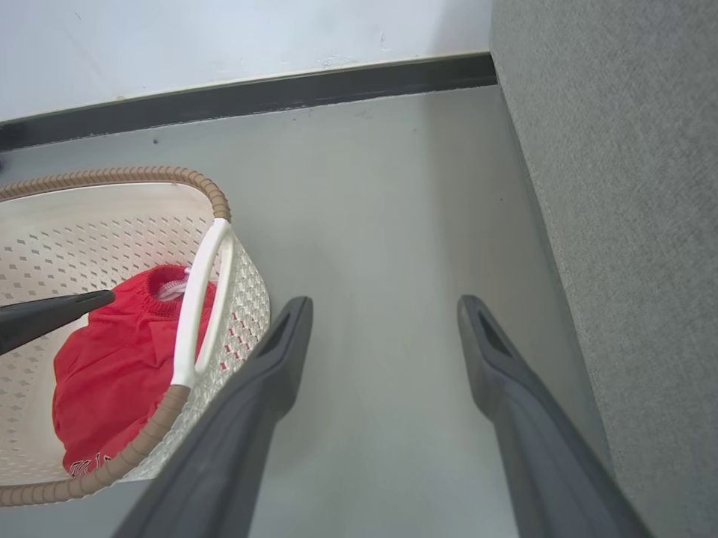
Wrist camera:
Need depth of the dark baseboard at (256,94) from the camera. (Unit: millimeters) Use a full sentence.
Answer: The distance between the camera and the dark baseboard at (256,94) comes out to 550 millimeters.
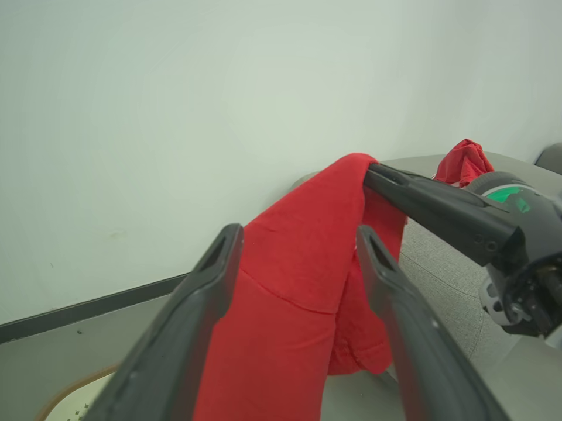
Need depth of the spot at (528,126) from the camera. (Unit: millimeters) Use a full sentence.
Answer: The distance between the camera and the spot at (528,126) comes out to 1483 millimeters.
